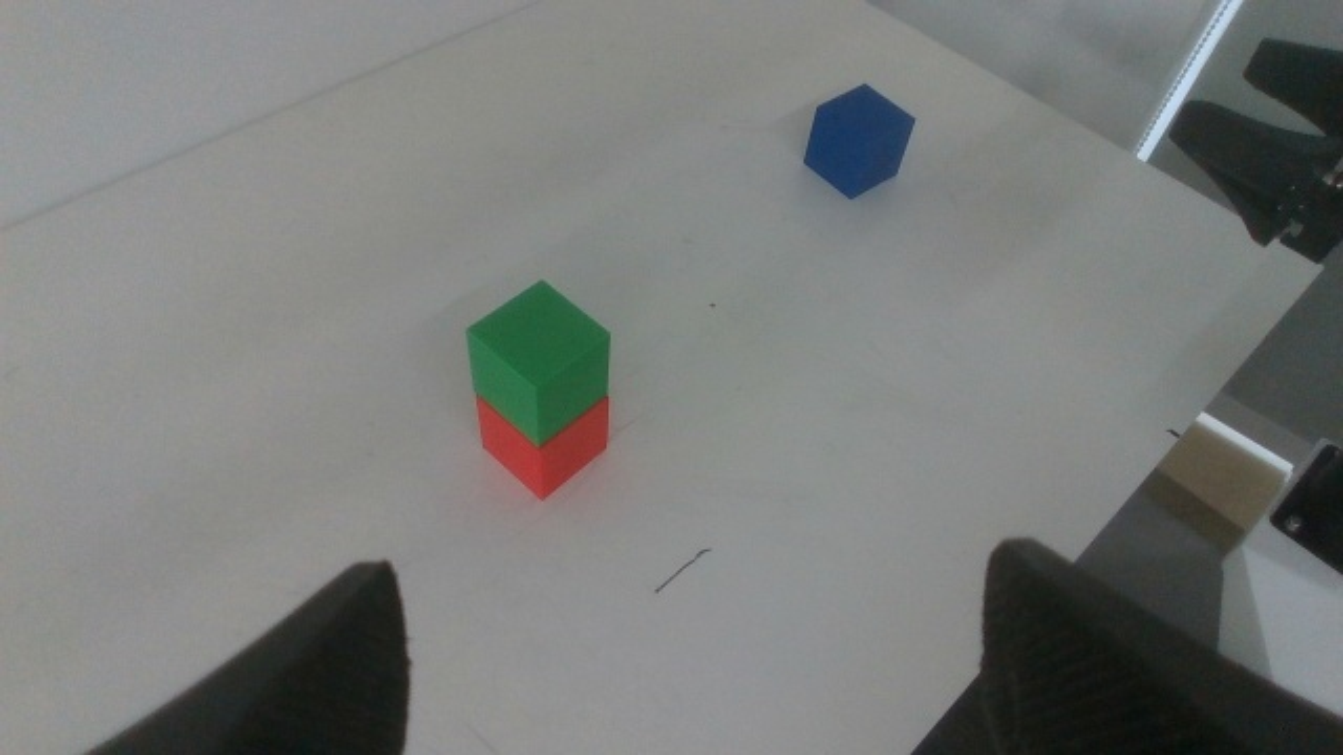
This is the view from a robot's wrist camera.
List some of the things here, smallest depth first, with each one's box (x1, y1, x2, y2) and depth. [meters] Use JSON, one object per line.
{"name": "green cube", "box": [466, 281, 611, 445], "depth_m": 0.453}
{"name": "red cube", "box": [476, 396, 609, 499], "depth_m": 0.504}
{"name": "blue cube", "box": [804, 84, 915, 199], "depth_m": 0.656}

